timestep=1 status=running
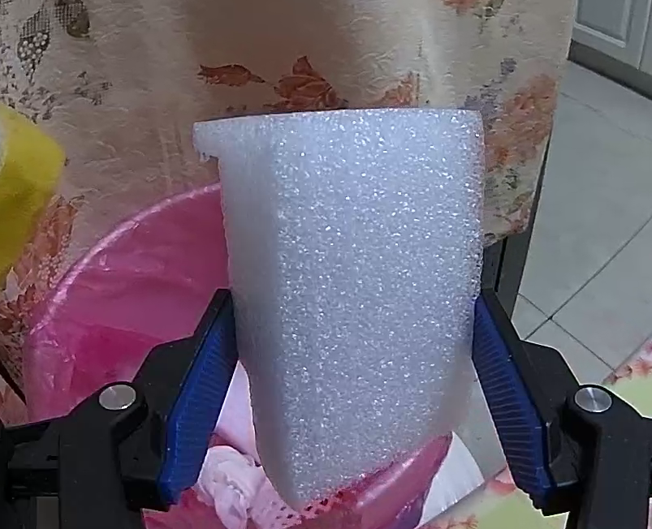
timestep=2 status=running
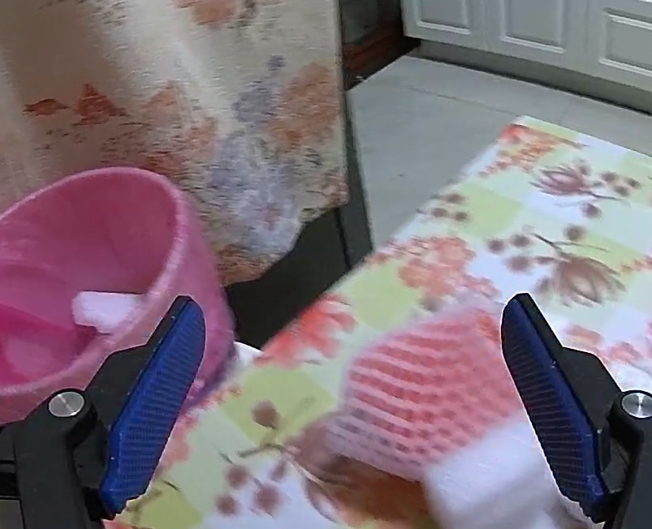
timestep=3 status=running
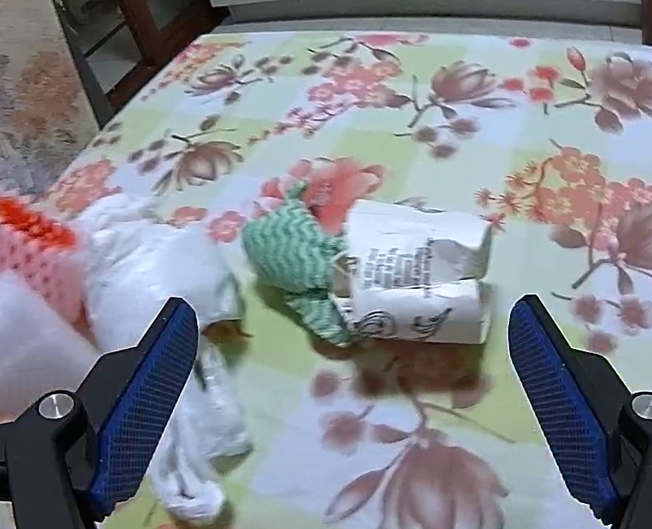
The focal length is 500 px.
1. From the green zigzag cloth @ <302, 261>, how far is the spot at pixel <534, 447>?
13 centimetres
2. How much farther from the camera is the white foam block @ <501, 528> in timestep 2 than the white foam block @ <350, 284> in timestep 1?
10 centimetres
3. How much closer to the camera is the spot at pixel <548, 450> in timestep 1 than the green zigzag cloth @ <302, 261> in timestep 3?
16 centimetres
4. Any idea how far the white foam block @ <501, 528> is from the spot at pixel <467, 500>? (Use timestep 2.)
4 centimetres
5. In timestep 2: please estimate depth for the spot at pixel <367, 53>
196 centimetres
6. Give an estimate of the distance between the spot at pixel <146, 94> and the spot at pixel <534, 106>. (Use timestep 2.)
151 centimetres
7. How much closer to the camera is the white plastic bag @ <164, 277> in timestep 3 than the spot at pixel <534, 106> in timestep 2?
136 centimetres
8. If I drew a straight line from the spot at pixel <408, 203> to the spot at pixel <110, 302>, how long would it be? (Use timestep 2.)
103 centimetres
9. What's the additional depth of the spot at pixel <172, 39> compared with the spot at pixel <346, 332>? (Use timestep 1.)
18 centimetres
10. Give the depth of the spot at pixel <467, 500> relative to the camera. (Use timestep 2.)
18 centimetres
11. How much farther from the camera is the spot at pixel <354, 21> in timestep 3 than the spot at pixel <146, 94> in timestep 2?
124 centimetres
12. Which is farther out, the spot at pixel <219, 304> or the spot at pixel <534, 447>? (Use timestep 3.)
The spot at pixel <219, 304>
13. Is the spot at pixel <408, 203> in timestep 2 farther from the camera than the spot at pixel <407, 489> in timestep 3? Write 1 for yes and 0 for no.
1
